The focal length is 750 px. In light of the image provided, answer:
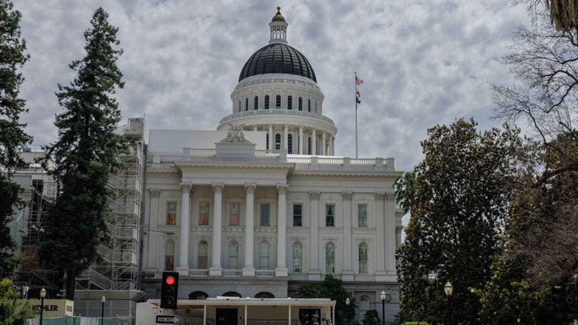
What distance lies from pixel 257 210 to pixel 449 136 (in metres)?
25.5

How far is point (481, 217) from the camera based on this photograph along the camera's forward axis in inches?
1606

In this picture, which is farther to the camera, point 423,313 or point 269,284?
point 269,284

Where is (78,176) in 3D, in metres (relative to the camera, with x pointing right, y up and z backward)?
(-13.54, -0.90, -48.03)

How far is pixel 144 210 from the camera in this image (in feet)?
208

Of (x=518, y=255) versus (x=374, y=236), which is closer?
(x=518, y=255)

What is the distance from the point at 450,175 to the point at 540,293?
1184 cm

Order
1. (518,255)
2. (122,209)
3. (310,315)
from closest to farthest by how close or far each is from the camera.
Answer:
(518,255)
(310,315)
(122,209)

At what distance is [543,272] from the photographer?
92.5 feet

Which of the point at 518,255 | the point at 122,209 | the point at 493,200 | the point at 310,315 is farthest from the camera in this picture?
the point at 122,209

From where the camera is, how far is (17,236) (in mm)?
58500

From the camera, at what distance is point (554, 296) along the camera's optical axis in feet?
73.9

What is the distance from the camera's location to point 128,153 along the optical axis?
54344 mm

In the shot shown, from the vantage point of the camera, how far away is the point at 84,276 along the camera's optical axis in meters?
56.7

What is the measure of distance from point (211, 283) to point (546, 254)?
1438 inches

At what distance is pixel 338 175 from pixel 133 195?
57.3 ft

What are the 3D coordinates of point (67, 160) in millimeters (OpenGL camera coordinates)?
(-14568, 127, -49219)

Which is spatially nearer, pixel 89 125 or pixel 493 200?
pixel 493 200

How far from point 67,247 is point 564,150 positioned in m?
31.2

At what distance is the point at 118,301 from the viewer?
2238 inches

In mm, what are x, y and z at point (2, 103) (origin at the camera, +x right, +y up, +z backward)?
(-15487, 3199, -40375)

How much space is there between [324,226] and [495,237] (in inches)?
1104

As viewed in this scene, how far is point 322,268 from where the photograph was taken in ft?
208
